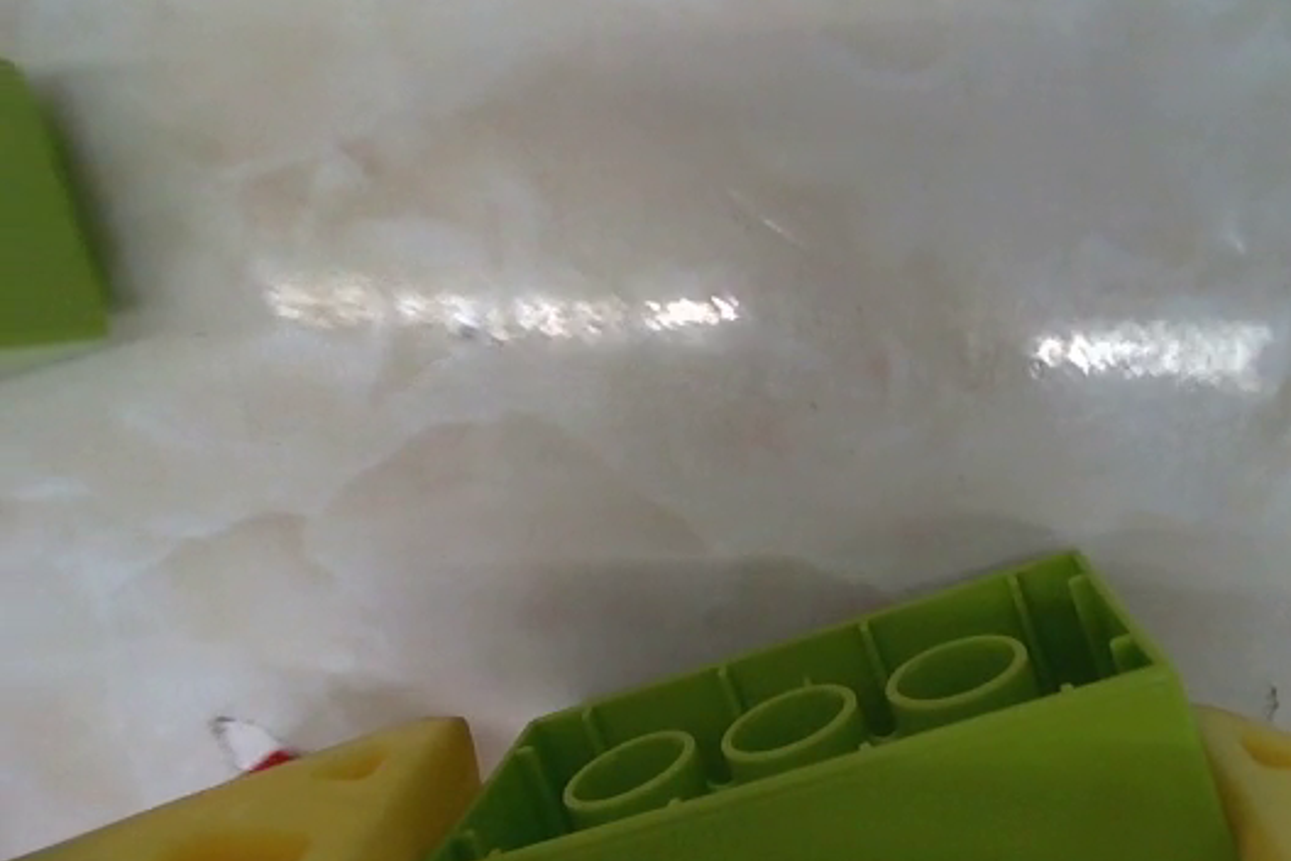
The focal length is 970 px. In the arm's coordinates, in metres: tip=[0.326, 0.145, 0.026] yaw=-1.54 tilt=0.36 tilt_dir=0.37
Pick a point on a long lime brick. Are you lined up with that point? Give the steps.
Long lime brick: pixel (849, 803)
Spot straight below the gripper: (784, 772)
Offset right in the image ≈ 0.007 m
Offset up in the image ≈ 0.009 m (measured in the arm's xy plane; from this camera angle, the point appears below the landing spot)
Image right, in the arm's axes = (cos(yaw), sin(yaw)) = (cos(-1.54), sin(-1.54)) = (0.031, -1.000)
Image up, in the arm's axes = (-sin(yaw), cos(yaw)) = (1.000, 0.031)
Move = offset right × image right + offset up × image up = 0.007 × (0.031, -1.000) + 0.009 × (1.000, 0.031) = (0.009, -0.007) m
Target = tip + move = (0.326, 0.145) + (0.009, -0.007) = (0.335, 0.138) m
Distance to move = √(0.009² + (-0.007)²) = 0.011 m
Lined up (within 0.02 m)? 0.011 < 0.02, so yes
